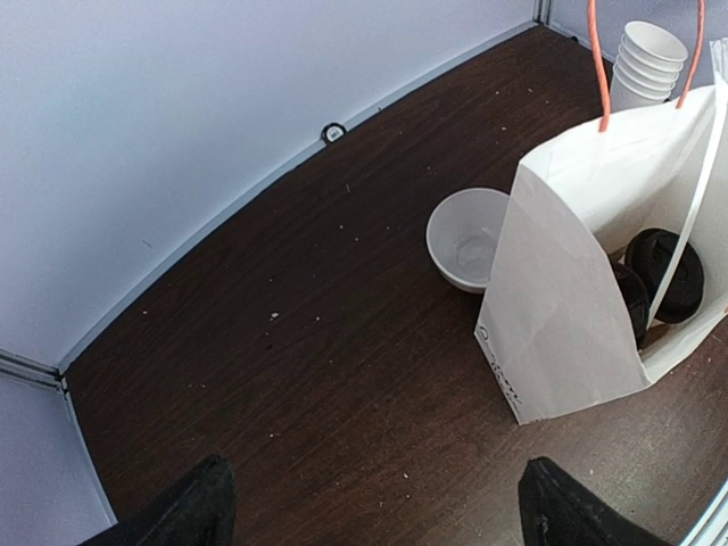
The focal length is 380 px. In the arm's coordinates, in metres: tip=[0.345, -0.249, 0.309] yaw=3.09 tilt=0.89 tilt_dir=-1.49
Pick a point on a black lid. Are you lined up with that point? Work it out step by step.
Black lid: at (651, 249)
Going straight down, the gripper lands at: (425, 463)
Offset right in the picture ≈ 0.206 m
Offset up in the picture ≈ 0.151 m
Picture right, in the arm's axes = (cos(yaw), sin(yaw)) = (cos(3.09), sin(3.09)) = (-0.999, 0.052)
Picture up, in the arm's axes = (-sin(yaw), cos(yaw)) = (-0.052, -0.999)
Move = offset right · picture right + offset up · picture up = 0.206 · (-0.999, 0.052) + 0.151 · (-0.052, -0.999) = (-0.214, -0.140) m
New position = tip + move = (0.345, -0.249) + (-0.214, -0.140) = (0.131, -0.389) m
Length of the move = √((-0.214)² + (-0.140)²) = 0.256 m
Lined up (within 0.02 m)? 0.256 ≥ 0.02, so no
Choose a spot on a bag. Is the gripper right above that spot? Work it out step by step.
Bag: at (554, 336)
Going straight down, the gripper lands at: (425, 463)
Offset right in the picture ≈ 0.084 m
Offset up in the picture ≈ 0.068 m
Picture right, in the arm's axes = (cos(yaw), sin(yaw)) = (cos(3.09), sin(3.09)) = (-0.999, 0.052)
Picture up, in the arm's axes = (-sin(yaw), cos(yaw)) = (-0.052, -0.999)
Move = offset right · picture right + offset up · picture up = 0.084 · (-0.999, 0.052) + 0.068 · (-0.052, -0.999) = (-0.087, -0.064) m
New position = tip + move = (0.345, -0.249) + (-0.087, -0.064) = (0.258, -0.313) m
Length of the move = √((-0.087)² + (-0.064)²) = 0.108 m
Lined up (within 0.02 m)? 0.108 ≥ 0.02, so no
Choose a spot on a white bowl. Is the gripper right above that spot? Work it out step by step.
White bowl: at (466, 222)
Going straight down, the gripper lands at: (425, 463)
Offset right in the picture ≈ 0.058 m
Offset up in the picture ≈ 0.252 m
Picture right, in the arm's axes = (cos(yaw), sin(yaw)) = (cos(3.09), sin(3.09)) = (-0.999, 0.052)
Picture up, in the arm's axes = (-sin(yaw), cos(yaw)) = (-0.052, -0.999)
Move = offset right · picture right + offset up · picture up = 0.058 · (-0.999, 0.052) + 0.252 · (-0.052, -0.999) = (-0.071, -0.249) m
New position = tip + move = (0.345, -0.249) + (-0.071, -0.249) = (0.274, -0.498) m
Length of the move = √((-0.071)² + (-0.249)²) = 0.259 m
Lined up (within 0.02 m)? 0.259 ≥ 0.02, so no
